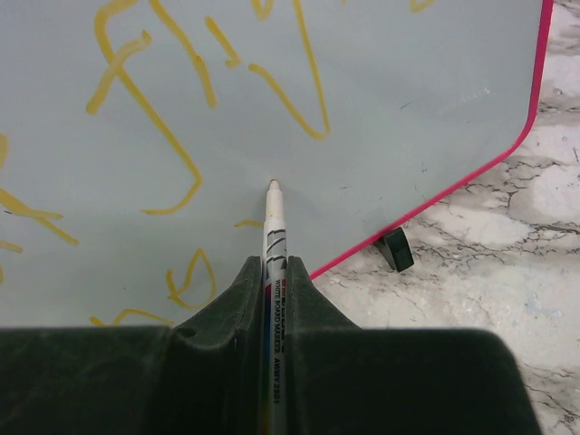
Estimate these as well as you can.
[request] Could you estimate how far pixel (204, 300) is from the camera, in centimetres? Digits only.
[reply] 22.1
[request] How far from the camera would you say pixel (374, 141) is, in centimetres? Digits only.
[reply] 19.1
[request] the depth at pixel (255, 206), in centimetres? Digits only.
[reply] 18.8
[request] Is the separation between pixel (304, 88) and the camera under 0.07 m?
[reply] Nope
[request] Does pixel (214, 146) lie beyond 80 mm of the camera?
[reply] Yep
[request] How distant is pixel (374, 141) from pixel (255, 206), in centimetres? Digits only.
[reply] 7.3
